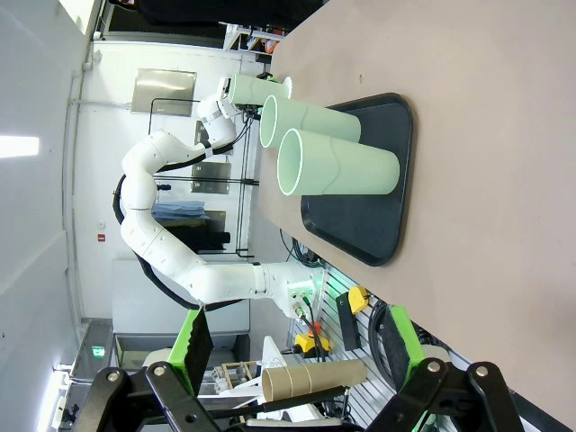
Input: Which is farther out, the spot at pixel (548, 276) or the spot at pixel (60, 118)? Reply in plain English.
Output: Between the spot at pixel (548, 276) and the spot at pixel (60, 118), the more distant from the lens is the spot at pixel (60, 118).
Input: Give the depth of the spot at pixel (107, 111) relative to the camera. Reply in plain English.
Output: The distance from the camera to the spot at pixel (107, 111) is 361 cm.
Input: Along the viewing direction, how far away is the spot at pixel (50, 169)? Reply in plain English.
Output: From the lens, the spot at pixel (50, 169) is about 293 cm away.
